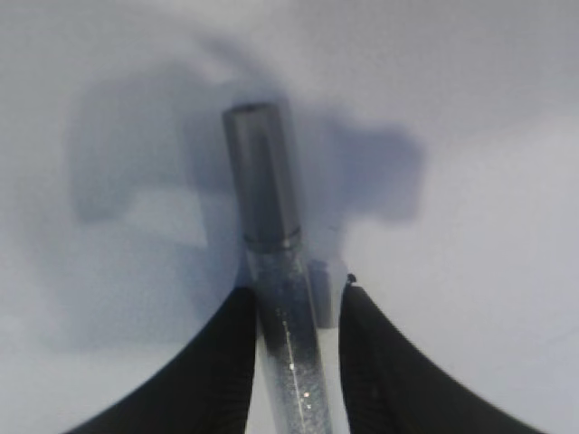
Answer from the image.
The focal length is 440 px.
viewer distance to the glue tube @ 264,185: 4.1 in.
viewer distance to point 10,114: 3.7 in.
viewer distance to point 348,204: 4.6 in.
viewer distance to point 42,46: 3.6 in.
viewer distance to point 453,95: 4.4 in.
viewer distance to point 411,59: 4.2 in.
